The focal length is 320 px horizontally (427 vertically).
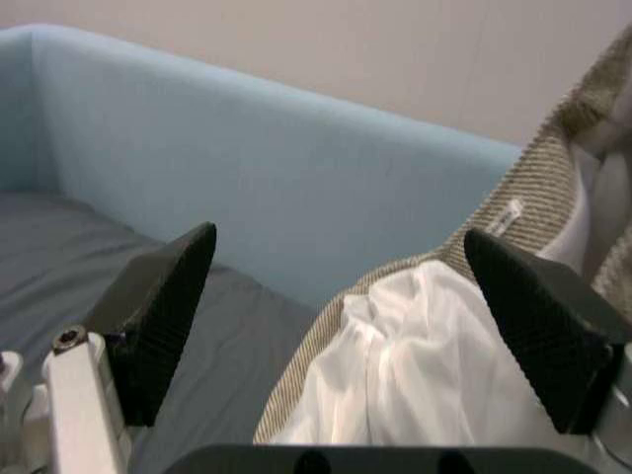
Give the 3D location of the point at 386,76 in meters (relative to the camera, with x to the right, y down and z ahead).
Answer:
(0.184, -0.299, 0.792)

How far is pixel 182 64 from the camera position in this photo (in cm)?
82.0

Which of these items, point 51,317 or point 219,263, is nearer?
point 51,317

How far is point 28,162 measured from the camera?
0.916 meters

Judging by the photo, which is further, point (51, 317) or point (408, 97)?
point (408, 97)

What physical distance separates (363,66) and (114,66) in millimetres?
650

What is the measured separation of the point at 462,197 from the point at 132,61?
84.3 centimetres

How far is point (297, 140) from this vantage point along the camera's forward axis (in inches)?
29.08

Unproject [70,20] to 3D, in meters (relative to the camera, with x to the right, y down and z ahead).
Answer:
(-0.765, -0.518, 1.015)

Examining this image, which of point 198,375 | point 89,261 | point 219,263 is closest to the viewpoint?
point 198,375

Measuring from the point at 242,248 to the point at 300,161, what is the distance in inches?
9.02

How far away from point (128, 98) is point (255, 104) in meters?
0.363

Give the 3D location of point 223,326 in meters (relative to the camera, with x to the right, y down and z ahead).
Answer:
(-0.166, 0.124, 0.604)

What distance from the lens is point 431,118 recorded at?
2.566 feet

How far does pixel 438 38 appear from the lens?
0.743 meters

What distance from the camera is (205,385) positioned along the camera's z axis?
477 mm

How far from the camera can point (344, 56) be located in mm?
811

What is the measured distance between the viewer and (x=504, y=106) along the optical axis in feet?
2.402

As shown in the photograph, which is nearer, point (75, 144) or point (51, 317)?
point (51, 317)

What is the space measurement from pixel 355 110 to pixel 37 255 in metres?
0.687

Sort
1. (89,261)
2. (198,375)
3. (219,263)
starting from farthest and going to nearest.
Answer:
(219,263) → (89,261) → (198,375)

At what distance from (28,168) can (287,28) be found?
0.800 m

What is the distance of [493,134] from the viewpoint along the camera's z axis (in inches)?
29.51
